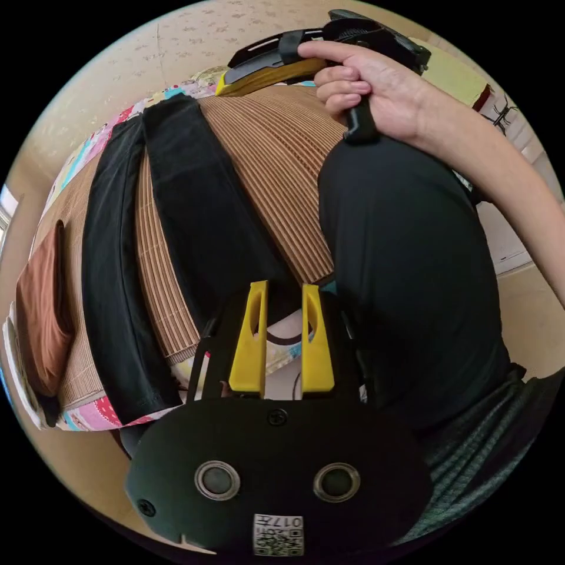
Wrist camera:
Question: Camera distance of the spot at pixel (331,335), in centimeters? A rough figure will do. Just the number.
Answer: 8

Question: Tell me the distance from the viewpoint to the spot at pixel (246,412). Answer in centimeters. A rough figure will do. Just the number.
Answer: 5

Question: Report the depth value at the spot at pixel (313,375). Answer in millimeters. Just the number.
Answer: 65

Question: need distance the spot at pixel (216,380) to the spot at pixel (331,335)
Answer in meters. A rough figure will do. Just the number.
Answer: 0.06

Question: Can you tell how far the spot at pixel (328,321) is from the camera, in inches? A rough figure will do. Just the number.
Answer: 4

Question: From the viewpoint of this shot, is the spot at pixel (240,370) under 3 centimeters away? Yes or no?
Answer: no

